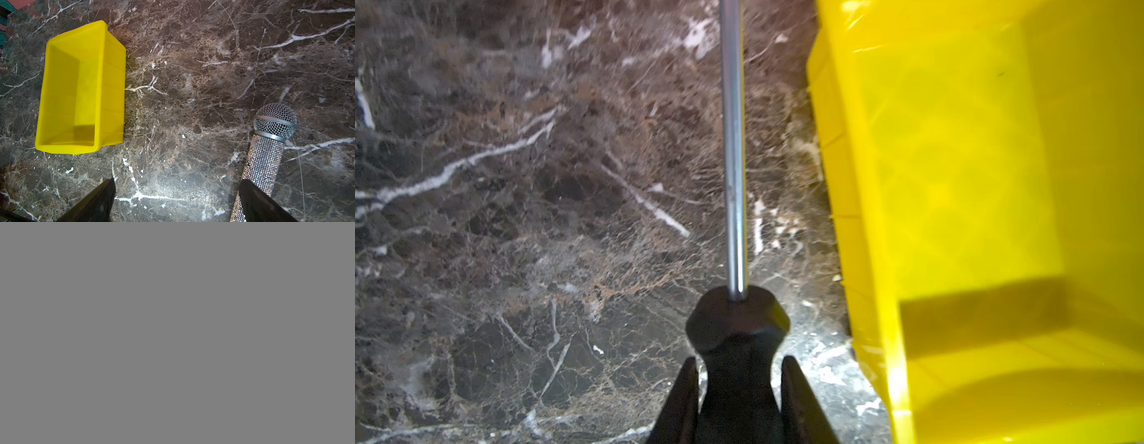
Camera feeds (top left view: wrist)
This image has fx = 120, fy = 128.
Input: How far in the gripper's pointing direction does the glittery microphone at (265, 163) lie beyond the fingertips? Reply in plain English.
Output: In the gripper's forward direction, the gap from the tips to the glittery microphone at (265, 163) measures 2.3 in.
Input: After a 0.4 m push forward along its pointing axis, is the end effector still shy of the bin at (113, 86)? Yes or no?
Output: No
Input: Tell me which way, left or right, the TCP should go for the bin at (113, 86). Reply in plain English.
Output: The lateral correction needed for the bin at (113, 86) is to the left.
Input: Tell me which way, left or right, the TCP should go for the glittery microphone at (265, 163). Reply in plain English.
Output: For alignment with the glittery microphone at (265, 163), the direction of travel is right.
